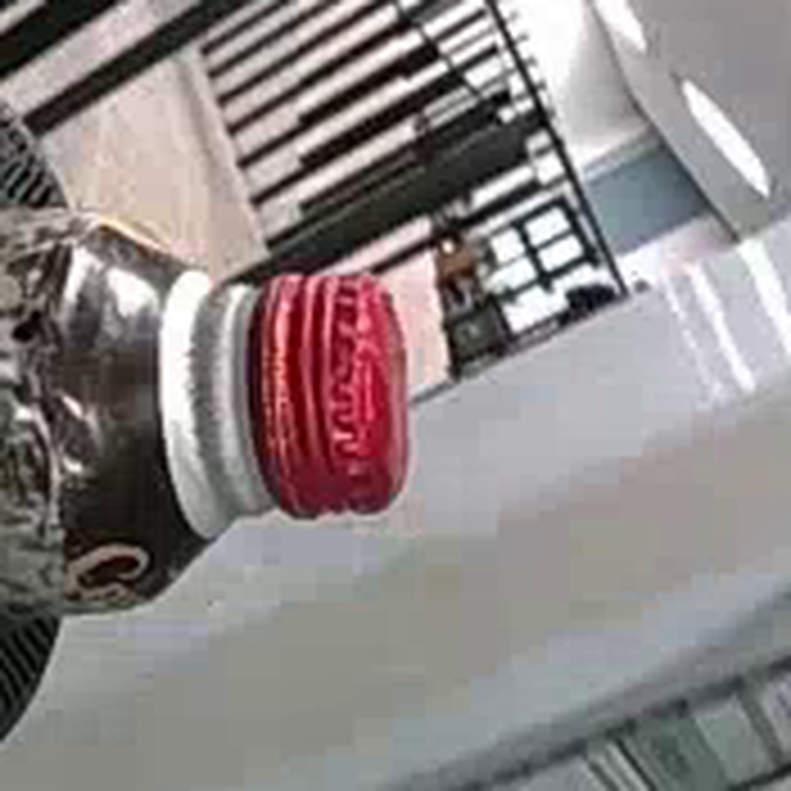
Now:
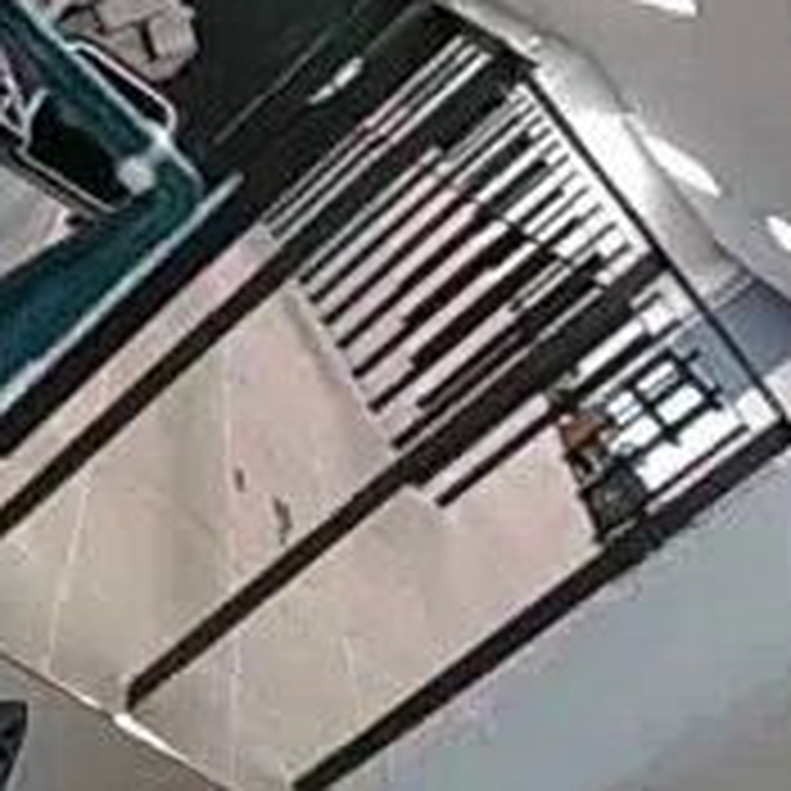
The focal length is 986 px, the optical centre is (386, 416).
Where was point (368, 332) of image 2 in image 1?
[261, 122]
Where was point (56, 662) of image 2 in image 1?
out of view
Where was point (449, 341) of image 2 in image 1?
[343, 147]
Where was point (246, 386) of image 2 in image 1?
[119, 161]
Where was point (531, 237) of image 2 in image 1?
[445, 56]
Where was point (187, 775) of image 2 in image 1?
hidden
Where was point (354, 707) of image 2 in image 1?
hidden
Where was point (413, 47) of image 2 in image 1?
out of view
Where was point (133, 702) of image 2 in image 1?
out of view
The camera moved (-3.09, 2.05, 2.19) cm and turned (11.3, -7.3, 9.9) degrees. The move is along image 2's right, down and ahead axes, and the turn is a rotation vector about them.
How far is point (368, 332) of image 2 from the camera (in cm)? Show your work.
Same point in image 1: (261, 122)
Lens distortion: small
Without the rotation = (261, 122) rotated by (-11.3, 7.3, -9.9) degrees = (359, 339)
Disparity in x = 359 - 368 = -9 px, too small to triangulate
Depth by eye: about 378.1 cm
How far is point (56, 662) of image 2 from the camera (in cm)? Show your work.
Same point in image 1: out of view, so can't triangulate
Depth by eye: about 113.5 cm
